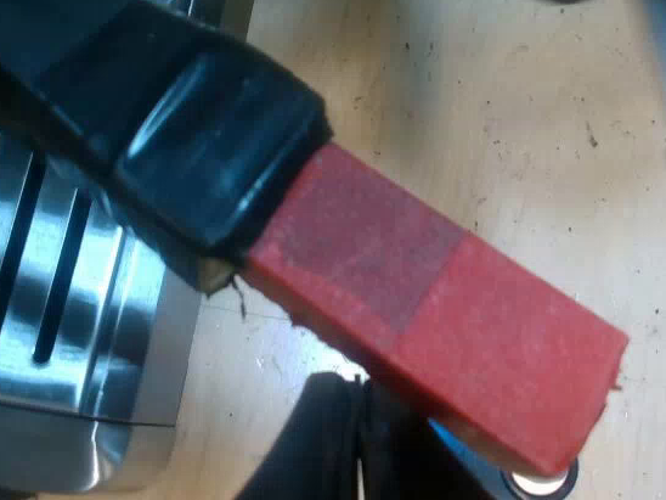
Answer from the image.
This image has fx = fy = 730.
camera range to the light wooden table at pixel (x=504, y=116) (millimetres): 310
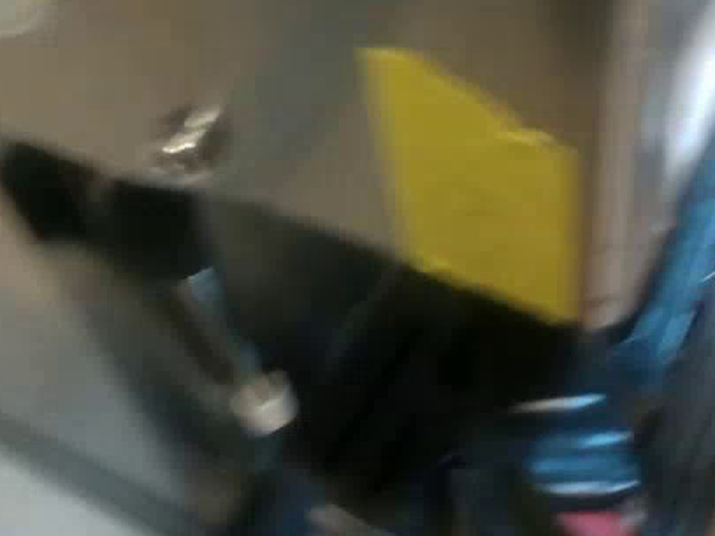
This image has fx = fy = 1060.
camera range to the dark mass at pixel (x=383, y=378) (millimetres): 335
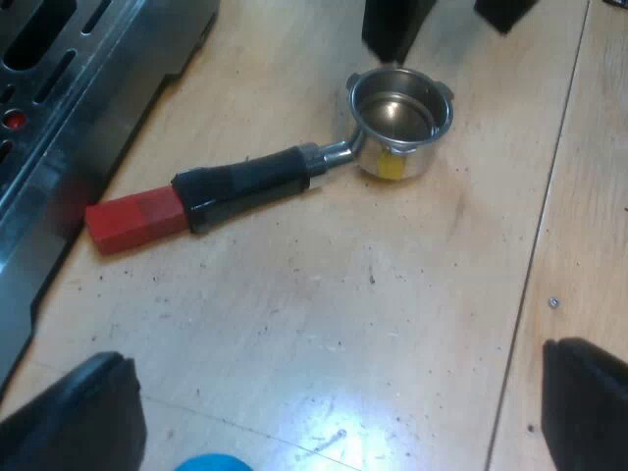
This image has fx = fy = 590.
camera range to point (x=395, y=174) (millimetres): 336
